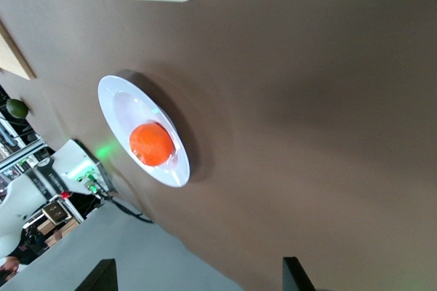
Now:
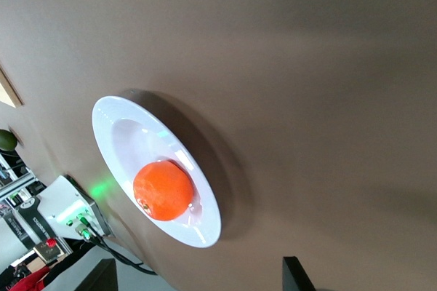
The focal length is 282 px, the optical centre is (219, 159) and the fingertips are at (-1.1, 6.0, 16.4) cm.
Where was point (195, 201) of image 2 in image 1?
[173, 152]
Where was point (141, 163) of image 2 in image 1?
[135, 124]
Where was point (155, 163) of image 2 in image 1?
[144, 124]
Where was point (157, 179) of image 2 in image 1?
[146, 135]
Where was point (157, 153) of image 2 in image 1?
[146, 117]
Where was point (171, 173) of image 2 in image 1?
[156, 131]
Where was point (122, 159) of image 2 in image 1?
[121, 122]
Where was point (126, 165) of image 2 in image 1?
[124, 126]
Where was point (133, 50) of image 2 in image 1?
[126, 43]
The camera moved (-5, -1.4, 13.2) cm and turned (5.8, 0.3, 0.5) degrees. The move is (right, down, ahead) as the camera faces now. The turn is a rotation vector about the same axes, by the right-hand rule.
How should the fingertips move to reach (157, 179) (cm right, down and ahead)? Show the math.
Match in image 1: (146, 135)
Lens distortion: small
Corrected for the turn = (146, 135) rotated by (-5.8, -0.3, -0.5) degrees = (145, 164)
Shift in y = 164 - 179 = -15 px
Pixels from centre = 164 - 159 = 5 px
Depth = (focal length * move down - pixels from centre * move ahead) / shift = (282 * (-1.4) - 5 * 13.2) / (-15) = (-394.8 - 66) / (-15) = -460.8 / (-15) = 30.7 cm
Right of the camera = (x - centre x) * depth / focal length = (157 - 219) * 30.7 / 282 = -6.7 cm
Down from the camera = (y - centre y) * depth / focal length = (179 - 159) * 30.7 / 282 = 2.2 cm
Offset = (right, down, depth) - fingertips = (-6.7, 2.2, 30.7) - (-1.1, 6.0, 16.4) = (-5.6, -3.8, 14.3) cm
Is that point where the fingertips would close? no
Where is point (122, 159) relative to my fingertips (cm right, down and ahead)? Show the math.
Match in image 1: (121, 122)
Lens distortion: small
Corrected for the turn = (121, 122) rotated by (-5.8, -0.3, -0.5) degrees = (120, 152)
Shift in y = 152 - 159 = -7 px, too small to triangulate
Depth ~ 39.3 cm
Right of the camera = (x - centre x) * depth / focal length = (122 - 219) * 39.3 / 282 = -13.5 cm
Down from the camera = (y - centre y) * depth / focal length = (159 - 159) * 39.3 / 282 = 0.0 cm
Offset = (right, down, depth) - fingertips = (-13.5, 0.0, 39.3) - (-1.1, 6.0, 16.4) = (-12.4, -6.0, 22.9) cm
Is that point where the fingertips would close? no
